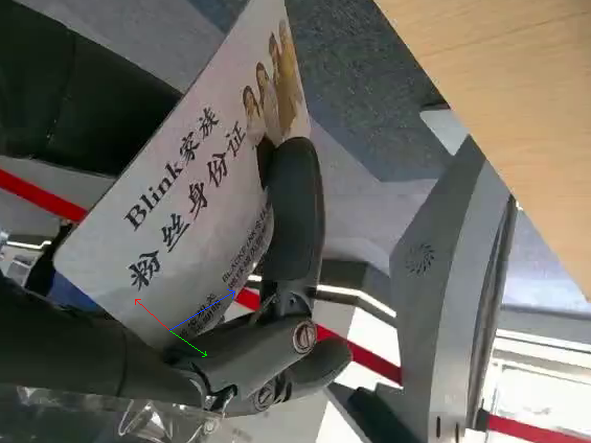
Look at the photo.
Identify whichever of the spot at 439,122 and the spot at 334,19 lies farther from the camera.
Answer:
the spot at 439,122
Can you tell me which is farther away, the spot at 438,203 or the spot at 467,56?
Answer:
the spot at 438,203
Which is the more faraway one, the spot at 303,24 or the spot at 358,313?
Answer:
the spot at 358,313
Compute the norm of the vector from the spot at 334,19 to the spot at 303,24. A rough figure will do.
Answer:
0.1 meters
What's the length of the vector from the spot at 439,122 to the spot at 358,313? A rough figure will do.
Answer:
2.0 meters
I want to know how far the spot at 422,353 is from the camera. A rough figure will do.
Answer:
1.2 meters
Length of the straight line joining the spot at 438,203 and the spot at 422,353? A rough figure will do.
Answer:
0.4 meters
